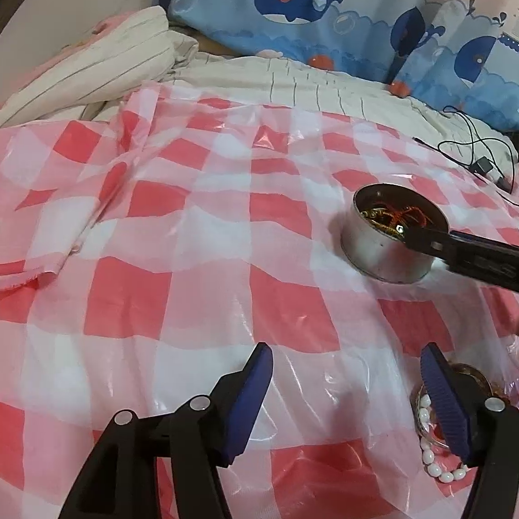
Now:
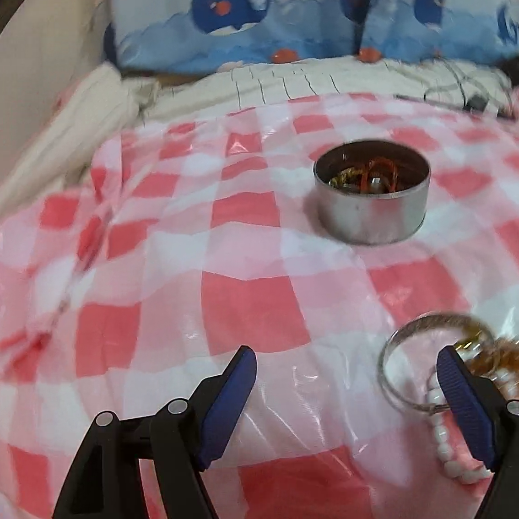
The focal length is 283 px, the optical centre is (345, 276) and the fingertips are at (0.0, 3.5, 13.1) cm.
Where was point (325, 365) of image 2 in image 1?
[349, 372]
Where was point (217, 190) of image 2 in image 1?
[251, 182]
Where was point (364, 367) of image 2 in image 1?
[380, 378]
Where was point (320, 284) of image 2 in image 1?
[344, 302]
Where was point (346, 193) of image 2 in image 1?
[376, 229]
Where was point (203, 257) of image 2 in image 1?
[243, 247]
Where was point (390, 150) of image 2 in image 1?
[419, 201]
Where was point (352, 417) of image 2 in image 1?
[370, 416]
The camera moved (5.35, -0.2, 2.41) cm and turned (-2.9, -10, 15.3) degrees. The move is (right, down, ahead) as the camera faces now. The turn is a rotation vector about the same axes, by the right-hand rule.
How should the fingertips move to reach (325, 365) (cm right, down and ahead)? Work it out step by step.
In image 1: (349, 372)
Lens distortion: small
Corrected for the turn = (349, 372) rotated by (2.9, 10, -15.3) degrees = (422, 348)
Shift in x = 422 - 325 = 97 px
Pixels from centre = 422 - 345 = 77 px
Depth = (focal length · move right - pixels from centre · move ahead) / shift = (283 · 5.35 - 77 · 2.41) / 97 = (1514.05 - 185.57) / 97 = 1328.48 / 97 = 13.7 cm
Right of the camera = (x - centre x) · depth / focal length = (325 - 345) · 13.7 / 283 = -1.0 cm
Down from the camera = (y - centre y) · depth / focal length = (365 - 276) · 13.7 / 283 = 4.3 cm
From the fingertips = (right, down, depth) - fingertips = (-1.0, 4.3, 13.7) - (0.0, 3.5, 13.1) = (-1.0, 0.8, 0.6) cm
Between the fingers? maybe
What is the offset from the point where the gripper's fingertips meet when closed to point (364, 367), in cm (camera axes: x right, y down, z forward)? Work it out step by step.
In image 1: (380, 378)
Lens distortion: small
Corrected for the turn = (380, 378) rotated by (2.9, 10, -15.3) degrees = (455, 347)
Shift in x = 455 - 364 = 91 px
Pixels from centre = 455 - 345 = 110 px
Depth = (focal length · move right - pixels from centre · move ahead) / shift = (283 · 5.35 - 110 · 2.41) / 91 = (1514.05 - 265.1) / 91 = 1248.95 / 91 = 13.7 cm
Right of the camera ≈ 1.0 cm
Down from the camera ≈ 4.5 cm
From the fingertips = (right, down, depth) - fingertips = (1.0, 4.5, 13.7) - (0.0, 3.5, 13.1) = (1.0, 1.0, 0.6) cm
Between the fingers? maybe
